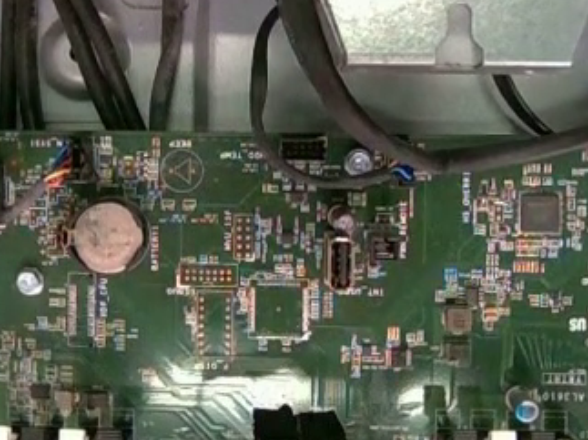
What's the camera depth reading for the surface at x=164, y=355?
21.0 centimetres

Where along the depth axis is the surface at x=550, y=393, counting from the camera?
21.4 centimetres

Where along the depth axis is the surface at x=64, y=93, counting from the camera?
21.9 centimetres

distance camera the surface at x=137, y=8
21.8 centimetres

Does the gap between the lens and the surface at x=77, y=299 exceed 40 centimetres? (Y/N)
N

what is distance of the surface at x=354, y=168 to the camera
20.5 centimetres

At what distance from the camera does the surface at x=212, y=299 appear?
20.9 centimetres

